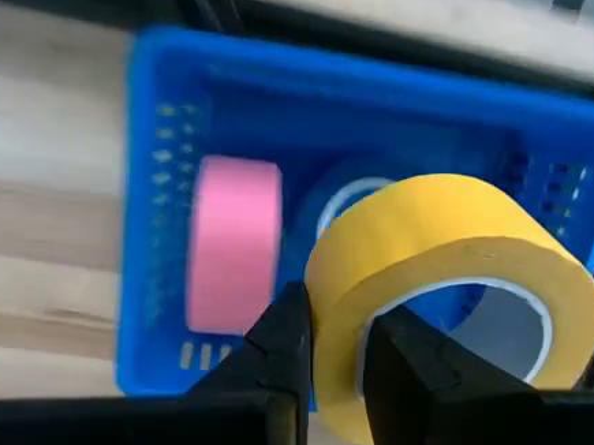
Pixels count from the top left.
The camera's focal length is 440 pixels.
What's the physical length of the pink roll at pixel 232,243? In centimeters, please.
Around 5.5 cm long.
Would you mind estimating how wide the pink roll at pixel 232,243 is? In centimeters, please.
My estimate is 2.6 cm.
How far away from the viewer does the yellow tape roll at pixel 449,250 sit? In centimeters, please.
I'd say 7.8 cm.
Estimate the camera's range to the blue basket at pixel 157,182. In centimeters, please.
Roughly 13.0 cm.
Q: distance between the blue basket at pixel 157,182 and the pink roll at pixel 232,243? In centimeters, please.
2.9 cm
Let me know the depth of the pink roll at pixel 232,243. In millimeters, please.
The camera is 128 mm from the pink roll at pixel 232,243.
